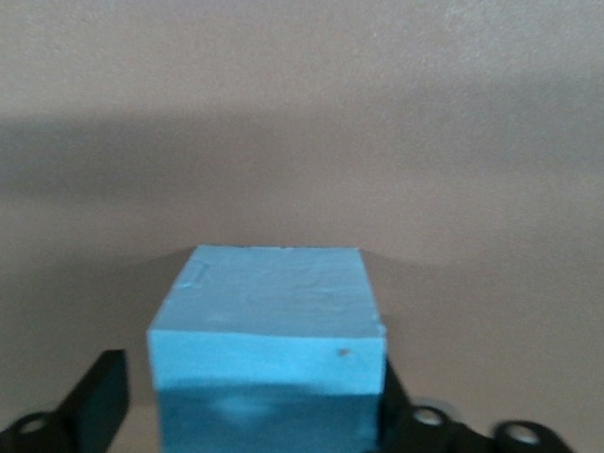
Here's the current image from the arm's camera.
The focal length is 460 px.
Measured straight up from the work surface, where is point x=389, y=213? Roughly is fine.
It's 0.00 metres up.
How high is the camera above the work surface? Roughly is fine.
It's 0.15 metres up.
